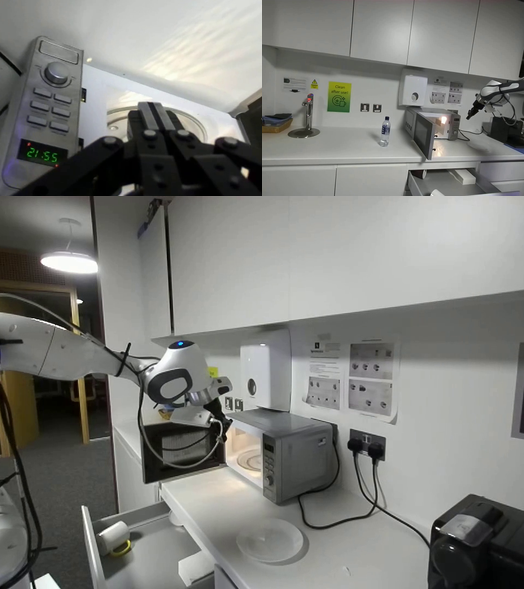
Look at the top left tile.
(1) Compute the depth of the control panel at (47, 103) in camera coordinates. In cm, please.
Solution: 33.8 cm
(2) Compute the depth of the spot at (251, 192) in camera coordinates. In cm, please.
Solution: 9.0 cm
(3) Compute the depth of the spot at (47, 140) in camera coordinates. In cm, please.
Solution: 31.0 cm
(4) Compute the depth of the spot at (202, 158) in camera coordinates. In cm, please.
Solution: 10.7 cm
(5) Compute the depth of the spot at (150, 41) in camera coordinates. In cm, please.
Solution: 45.2 cm
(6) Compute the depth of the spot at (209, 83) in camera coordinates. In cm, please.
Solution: 54.0 cm
